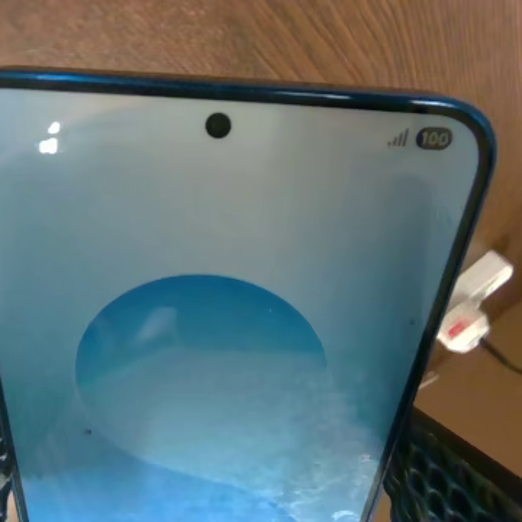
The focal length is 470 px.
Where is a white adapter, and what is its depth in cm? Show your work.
Pixel: (466, 326)
Opposite edges: (454, 352), (494, 252)
Span in the image = sqrt((494 - 454)**2 + (352 - 252)**2) = 108 px
Real span ~ 11.6 cm
Depth = focal length * real span / span in the image = 470 * 11.6 / 108 = 50.5 cm
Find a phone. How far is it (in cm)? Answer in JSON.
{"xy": [215, 225], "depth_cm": 7.2}
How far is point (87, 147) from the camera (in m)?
0.067
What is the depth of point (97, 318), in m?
0.080
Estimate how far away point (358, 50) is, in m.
0.200
